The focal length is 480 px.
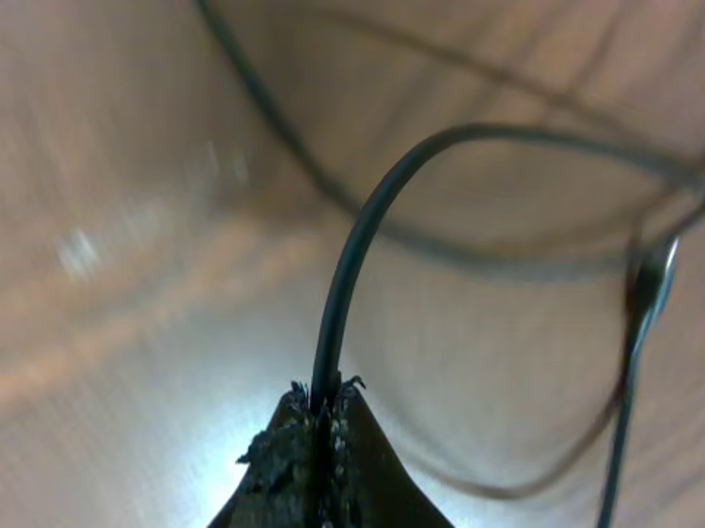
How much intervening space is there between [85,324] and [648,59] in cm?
25.1

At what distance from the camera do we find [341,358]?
193mm

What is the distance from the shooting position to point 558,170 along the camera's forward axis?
0.199 m

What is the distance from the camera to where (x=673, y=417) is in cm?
20.8

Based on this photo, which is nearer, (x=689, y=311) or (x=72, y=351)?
(x=72, y=351)

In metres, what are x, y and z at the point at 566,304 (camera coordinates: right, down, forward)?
(0.086, 0.016, 0.202)

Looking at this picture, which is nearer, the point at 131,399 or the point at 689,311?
the point at 131,399

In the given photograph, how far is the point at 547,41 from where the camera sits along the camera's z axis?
197mm

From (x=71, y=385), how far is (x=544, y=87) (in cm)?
22.6

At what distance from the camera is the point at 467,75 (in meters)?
0.195

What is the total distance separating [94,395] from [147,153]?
0.330 feet

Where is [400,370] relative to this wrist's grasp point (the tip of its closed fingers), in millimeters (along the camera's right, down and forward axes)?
(28, 9, 102)

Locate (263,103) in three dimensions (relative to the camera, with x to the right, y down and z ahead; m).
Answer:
(-0.036, -0.064, 0.187)

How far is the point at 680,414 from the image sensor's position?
0.208 metres

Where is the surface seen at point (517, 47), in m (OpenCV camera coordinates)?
(0.066, -0.087, 0.196)

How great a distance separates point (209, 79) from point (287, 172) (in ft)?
0.158

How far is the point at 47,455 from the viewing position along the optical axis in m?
0.183

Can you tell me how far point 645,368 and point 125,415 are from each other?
0.214m

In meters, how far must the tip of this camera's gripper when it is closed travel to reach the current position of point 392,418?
0.109

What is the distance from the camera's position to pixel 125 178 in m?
0.183

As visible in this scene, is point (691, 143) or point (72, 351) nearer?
point (72, 351)

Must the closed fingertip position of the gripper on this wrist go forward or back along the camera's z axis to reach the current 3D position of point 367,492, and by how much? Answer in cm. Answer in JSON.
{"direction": "back", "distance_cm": 3.4}

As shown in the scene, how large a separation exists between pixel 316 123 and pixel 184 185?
58mm

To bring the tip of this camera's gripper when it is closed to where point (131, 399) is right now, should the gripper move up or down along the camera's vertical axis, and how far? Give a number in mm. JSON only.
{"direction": "down", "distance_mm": 21}

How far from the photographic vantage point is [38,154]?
0.179 meters
